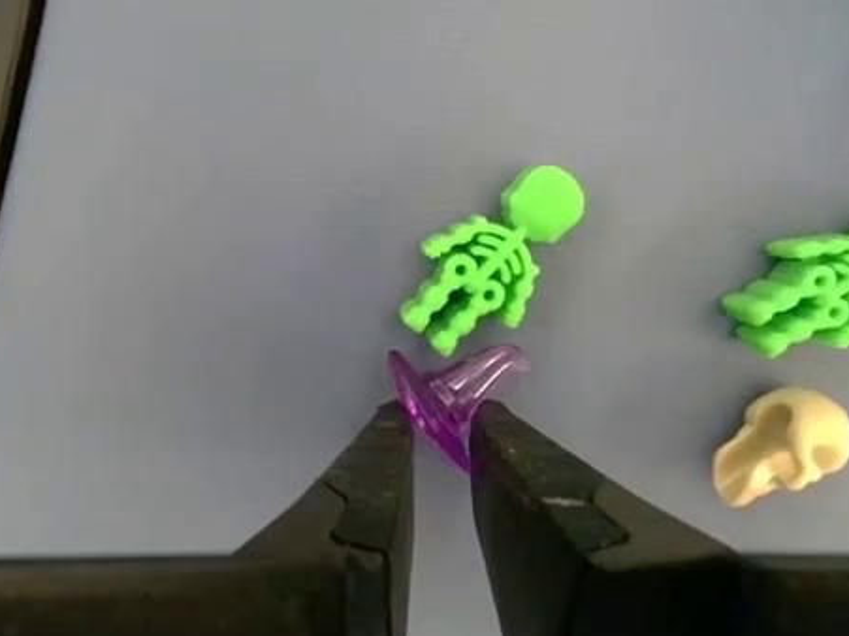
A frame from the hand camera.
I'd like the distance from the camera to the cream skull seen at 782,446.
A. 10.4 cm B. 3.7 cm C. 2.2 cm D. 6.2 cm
A.

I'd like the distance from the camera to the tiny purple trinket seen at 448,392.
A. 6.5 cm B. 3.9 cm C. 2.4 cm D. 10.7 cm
D.

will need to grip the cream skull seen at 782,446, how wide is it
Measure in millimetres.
17 mm

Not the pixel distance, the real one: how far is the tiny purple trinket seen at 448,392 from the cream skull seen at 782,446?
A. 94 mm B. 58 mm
B.

